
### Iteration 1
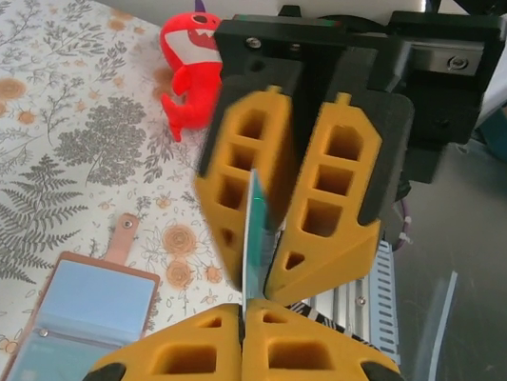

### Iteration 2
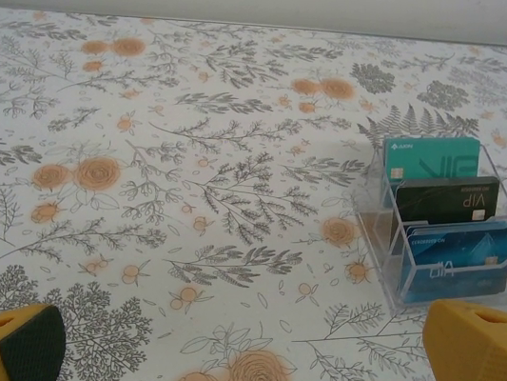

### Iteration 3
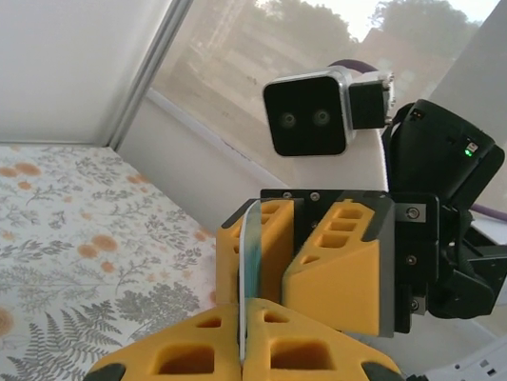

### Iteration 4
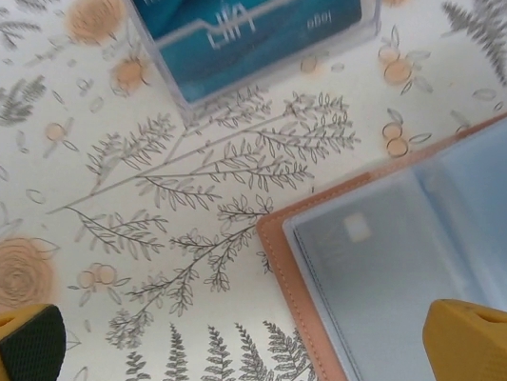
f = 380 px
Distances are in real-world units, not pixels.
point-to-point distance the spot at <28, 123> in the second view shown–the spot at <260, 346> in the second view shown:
0.304 m
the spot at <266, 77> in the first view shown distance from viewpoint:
0.129 m
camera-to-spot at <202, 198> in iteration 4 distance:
0.180 m
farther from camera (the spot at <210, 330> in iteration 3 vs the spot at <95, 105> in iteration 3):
the spot at <95, 105> in iteration 3
